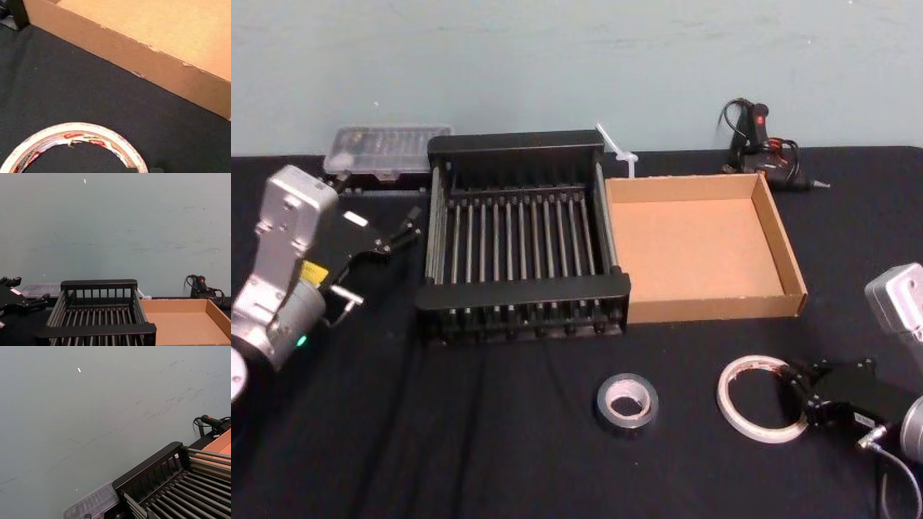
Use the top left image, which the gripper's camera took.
Measured in 3D, the distance from the spot at 63,144 to the spot at 83,165 is 2.1 cm.
The depth at the spot at 83,165 is 19.1 cm.
Of the spot at 111,3 and the spot at 44,144, nearest the camera position is the spot at 44,144.
